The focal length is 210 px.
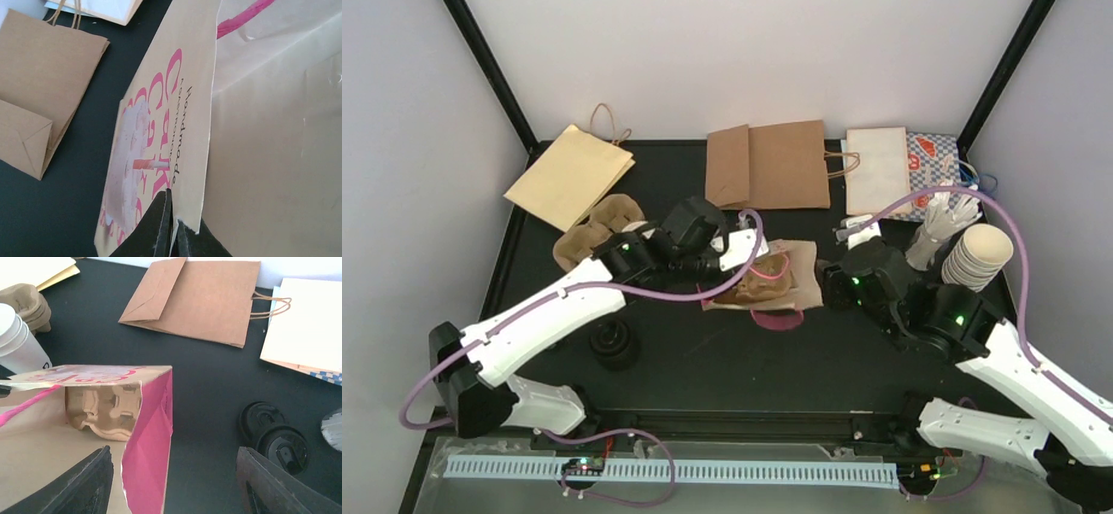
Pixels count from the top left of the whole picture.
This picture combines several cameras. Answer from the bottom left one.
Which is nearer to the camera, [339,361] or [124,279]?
[339,361]

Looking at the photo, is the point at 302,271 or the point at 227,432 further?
the point at 302,271

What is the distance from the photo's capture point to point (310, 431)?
0.377 meters

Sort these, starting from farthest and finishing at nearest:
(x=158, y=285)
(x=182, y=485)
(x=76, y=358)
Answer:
1. (x=158, y=285)
2. (x=76, y=358)
3. (x=182, y=485)

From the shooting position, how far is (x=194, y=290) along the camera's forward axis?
53.6 cm

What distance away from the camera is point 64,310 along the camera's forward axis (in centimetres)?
54.9

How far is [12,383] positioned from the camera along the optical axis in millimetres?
167

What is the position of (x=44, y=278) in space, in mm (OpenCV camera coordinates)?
(-340, -294, 566)

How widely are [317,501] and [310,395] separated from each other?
0.429 metres

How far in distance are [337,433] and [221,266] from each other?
470mm

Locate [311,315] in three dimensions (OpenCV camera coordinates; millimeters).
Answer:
(318, -157, 460)

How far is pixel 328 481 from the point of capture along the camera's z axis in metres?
0.338

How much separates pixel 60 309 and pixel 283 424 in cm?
58.3

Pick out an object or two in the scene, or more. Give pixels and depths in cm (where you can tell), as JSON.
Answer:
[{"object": "small white paper cup", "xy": [18, 339], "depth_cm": 35.1}, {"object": "brown pulp cup carrier", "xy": [101, 407]}]

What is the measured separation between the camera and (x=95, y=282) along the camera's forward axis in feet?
1.965

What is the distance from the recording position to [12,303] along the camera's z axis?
46.8 cm

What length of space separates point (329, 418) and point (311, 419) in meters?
0.029

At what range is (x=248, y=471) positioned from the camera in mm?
89
